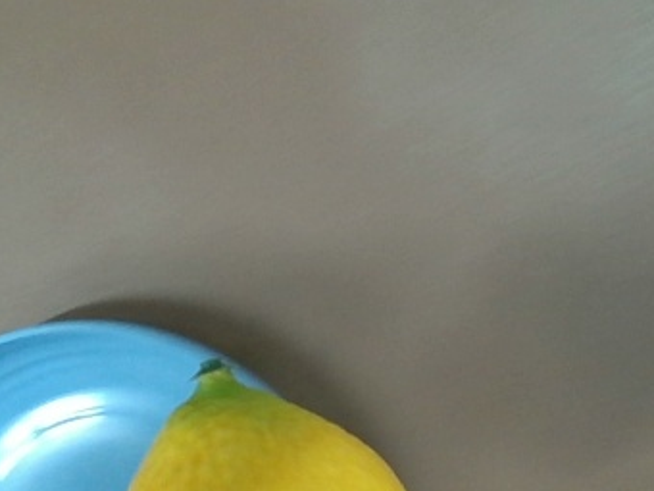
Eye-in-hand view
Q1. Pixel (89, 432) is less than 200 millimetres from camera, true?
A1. nope

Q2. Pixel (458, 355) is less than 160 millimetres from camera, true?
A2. nope

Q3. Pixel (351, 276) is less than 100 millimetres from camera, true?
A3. nope

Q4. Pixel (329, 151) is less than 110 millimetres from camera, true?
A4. nope

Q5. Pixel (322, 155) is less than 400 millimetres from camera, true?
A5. yep

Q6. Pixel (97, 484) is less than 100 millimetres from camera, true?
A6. nope

